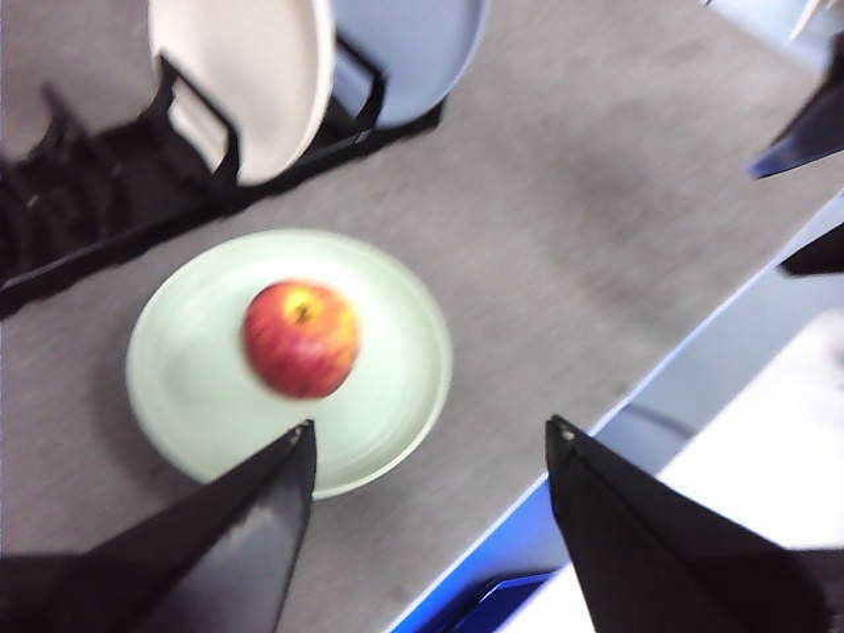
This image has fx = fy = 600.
**Question:** Fill the blank with right or left so the sentence is incorrect for the camera view: 'The gripper is not to the ___ of the apple.'
[1] right
[2] left
**Answer:** 1

**Question:** If this photo were mirrored side-to-side, on which side of centre would the plate at (183, 394) be: right or left?
[1] right
[2] left
**Answer:** 1

